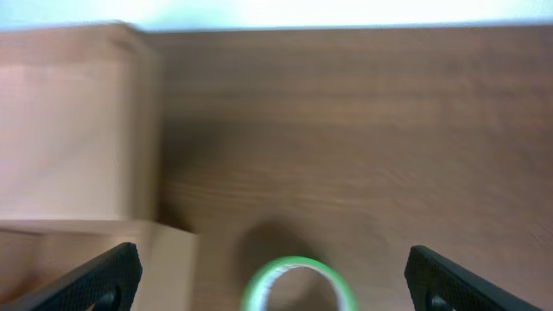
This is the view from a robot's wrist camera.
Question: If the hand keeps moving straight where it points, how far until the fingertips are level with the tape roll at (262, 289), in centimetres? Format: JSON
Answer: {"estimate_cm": 12.1}

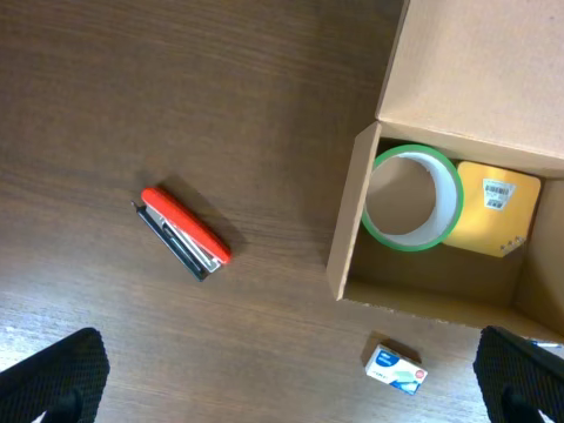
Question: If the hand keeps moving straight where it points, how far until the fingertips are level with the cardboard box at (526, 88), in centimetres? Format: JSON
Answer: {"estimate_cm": 19.4}

